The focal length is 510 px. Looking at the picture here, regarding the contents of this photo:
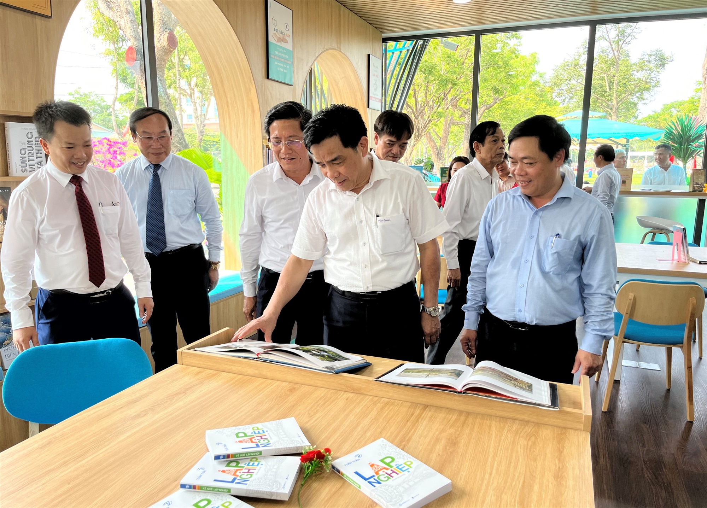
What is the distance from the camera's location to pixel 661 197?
691cm

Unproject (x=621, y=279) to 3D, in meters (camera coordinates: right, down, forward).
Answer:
(1.90, 0.18, 3.60)

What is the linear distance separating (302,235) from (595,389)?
2473 millimetres

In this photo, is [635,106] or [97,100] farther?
[635,106]

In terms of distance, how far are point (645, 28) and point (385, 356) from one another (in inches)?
274

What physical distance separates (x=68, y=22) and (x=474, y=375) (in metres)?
2.90

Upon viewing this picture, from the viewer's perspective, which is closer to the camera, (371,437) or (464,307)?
(371,437)

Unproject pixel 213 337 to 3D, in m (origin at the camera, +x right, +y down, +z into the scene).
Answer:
(-0.55, 0.32, 1.97)

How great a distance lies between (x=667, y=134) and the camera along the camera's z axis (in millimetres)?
7008

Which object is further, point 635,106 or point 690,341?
point 635,106

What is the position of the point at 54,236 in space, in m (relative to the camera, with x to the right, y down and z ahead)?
(-1.32, -0.08, 2.23)

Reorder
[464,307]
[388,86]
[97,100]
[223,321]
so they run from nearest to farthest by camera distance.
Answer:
[464,307]
[223,321]
[97,100]
[388,86]

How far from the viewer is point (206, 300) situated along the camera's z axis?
10.6ft

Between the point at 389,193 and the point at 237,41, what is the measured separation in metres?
3.06

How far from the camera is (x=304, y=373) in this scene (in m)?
1.62

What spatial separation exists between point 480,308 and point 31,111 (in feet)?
8.02

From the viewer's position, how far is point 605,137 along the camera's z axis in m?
7.20

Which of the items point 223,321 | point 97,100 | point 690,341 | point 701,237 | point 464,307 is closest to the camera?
point 464,307

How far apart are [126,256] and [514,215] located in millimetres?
1886

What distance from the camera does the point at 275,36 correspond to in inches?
195

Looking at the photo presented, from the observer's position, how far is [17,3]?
2.51 m

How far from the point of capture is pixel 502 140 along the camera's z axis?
342 cm

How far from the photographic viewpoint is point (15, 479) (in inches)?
44.9
